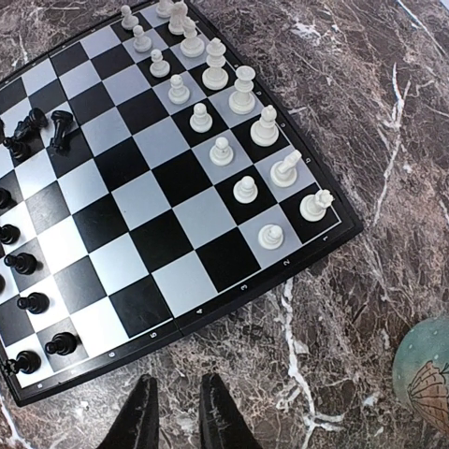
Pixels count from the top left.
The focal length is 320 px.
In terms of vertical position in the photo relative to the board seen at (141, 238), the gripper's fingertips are further down.
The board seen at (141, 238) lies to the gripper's left.
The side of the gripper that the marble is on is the right.
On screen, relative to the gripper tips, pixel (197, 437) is lower.
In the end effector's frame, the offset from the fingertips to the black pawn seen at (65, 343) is 8 centimetres to the left, 7 centimetres down and 8 centimetres forward.
